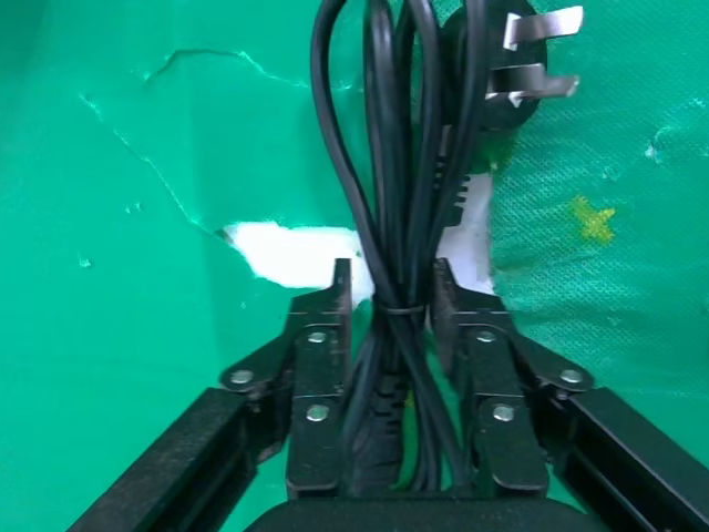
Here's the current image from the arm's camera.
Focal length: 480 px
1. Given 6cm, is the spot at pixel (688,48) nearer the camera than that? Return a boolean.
false
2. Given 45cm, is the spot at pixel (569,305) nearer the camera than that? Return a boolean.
true
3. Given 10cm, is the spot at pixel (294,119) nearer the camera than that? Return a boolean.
false
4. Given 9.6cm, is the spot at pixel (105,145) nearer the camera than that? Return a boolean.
false
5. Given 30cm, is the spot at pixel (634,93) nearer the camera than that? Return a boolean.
true
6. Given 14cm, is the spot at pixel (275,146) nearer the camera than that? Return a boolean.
false
